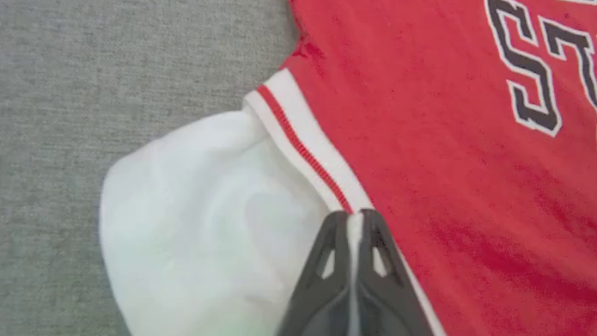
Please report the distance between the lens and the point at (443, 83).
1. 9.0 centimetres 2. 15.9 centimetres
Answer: 2. 15.9 centimetres
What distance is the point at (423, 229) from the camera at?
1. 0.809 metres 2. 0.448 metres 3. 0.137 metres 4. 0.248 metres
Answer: 3. 0.137 metres
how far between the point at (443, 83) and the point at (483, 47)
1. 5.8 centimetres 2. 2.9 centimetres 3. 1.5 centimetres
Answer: 2. 2.9 centimetres
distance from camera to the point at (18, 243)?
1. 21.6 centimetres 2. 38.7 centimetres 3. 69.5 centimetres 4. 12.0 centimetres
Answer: 4. 12.0 centimetres
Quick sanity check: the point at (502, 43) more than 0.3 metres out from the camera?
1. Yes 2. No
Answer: 2. No
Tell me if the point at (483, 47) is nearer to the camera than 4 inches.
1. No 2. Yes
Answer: 1. No
